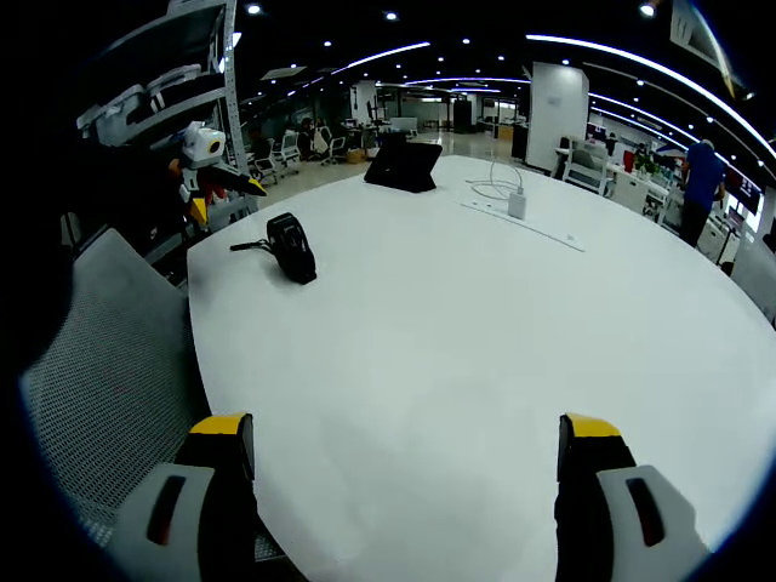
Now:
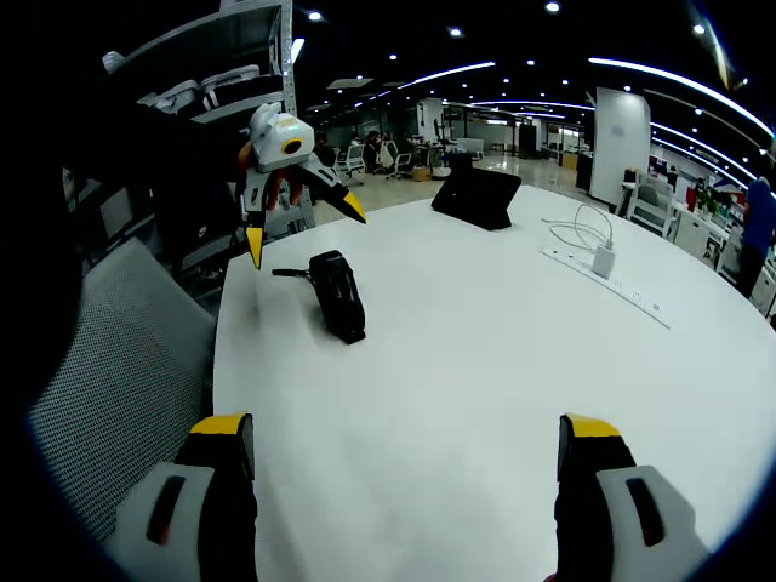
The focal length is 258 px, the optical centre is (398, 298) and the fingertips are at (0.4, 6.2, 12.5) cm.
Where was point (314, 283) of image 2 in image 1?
[271, 243]
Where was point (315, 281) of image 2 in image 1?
[272, 241]
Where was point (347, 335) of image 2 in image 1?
[302, 279]
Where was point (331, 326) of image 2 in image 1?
[288, 273]
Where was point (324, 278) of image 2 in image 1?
[279, 235]
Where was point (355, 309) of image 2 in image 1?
[307, 256]
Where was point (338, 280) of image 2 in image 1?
[292, 232]
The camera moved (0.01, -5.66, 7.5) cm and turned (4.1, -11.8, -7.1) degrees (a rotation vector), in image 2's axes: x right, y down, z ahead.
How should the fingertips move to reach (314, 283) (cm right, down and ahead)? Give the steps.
Same point in image 1: (271, 243)
Lens distortion: too large to triangulate
Depth: about 29.2 cm
Right of the camera: about -9.9 cm
Down from the camera: about -1.8 cm
From the fingertips = (right, down, depth) - fingertips = (-9.9, -1.8, 29.2) - (0.4, 6.2, 12.5) = (-10.3, -8.0, 16.7) cm
Would the fingertips close on that exact spot? no
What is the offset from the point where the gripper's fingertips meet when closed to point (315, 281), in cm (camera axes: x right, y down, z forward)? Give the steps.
Same point in image 1: (272, 241)
Lens distortion: too large to triangulate
Depth: about 28.3 cm
Right of the camera: about -9.4 cm
Down from the camera: about -1.9 cm
From the fingertips = (right, down, depth) - fingertips = (-9.4, -1.9, 28.3) - (0.4, 6.2, 12.5) = (-9.8, -8.1, 15.8) cm
Would the fingertips close on that exact spot? no
